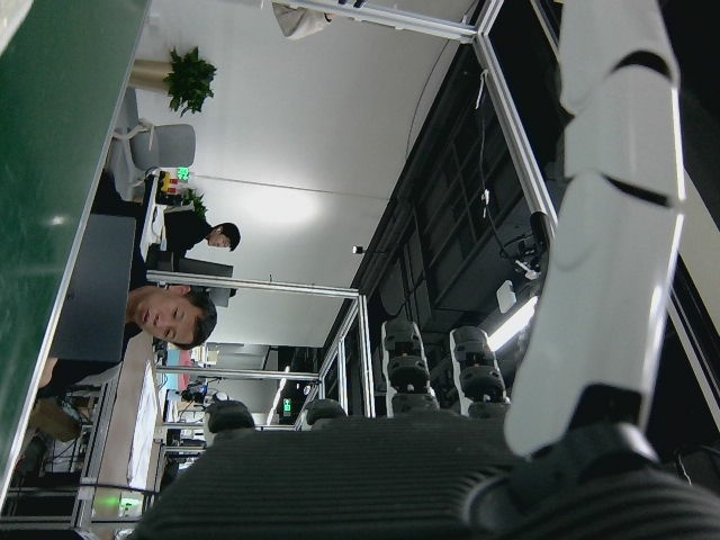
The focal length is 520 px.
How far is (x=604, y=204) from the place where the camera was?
0.105 meters

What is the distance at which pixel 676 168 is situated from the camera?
0.346 ft

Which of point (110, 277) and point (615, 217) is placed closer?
point (615, 217)

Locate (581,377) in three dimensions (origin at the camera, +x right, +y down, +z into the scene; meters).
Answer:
(0.042, 0.020, 0.100)

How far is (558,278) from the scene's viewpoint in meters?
0.110

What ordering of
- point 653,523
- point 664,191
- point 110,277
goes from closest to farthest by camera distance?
point 653,523
point 664,191
point 110,277

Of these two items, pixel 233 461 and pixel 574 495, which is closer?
pixel 574 495

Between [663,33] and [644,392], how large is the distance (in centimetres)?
8.2

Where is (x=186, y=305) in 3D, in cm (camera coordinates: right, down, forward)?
(-52.8, 9.5, 157.3)

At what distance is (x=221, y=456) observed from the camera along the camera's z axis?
4.53 inches

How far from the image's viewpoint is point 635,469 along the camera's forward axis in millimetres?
89

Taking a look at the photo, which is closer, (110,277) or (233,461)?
(233,461)

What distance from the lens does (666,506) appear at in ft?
0.272

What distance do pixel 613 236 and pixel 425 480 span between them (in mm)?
61

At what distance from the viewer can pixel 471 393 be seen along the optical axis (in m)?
0.221

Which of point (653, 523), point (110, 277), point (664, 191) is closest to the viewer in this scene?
point (653, 523)

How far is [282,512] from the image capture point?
11.2 cm

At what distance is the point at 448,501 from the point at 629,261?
5.8 centimetres

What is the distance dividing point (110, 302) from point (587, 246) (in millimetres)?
1169

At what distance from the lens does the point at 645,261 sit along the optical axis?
10.1cm

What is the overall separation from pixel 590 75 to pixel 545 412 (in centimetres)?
7.7

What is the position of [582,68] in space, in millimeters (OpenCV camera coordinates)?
(52, -49, 124)

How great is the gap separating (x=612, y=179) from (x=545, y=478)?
0.061 meters
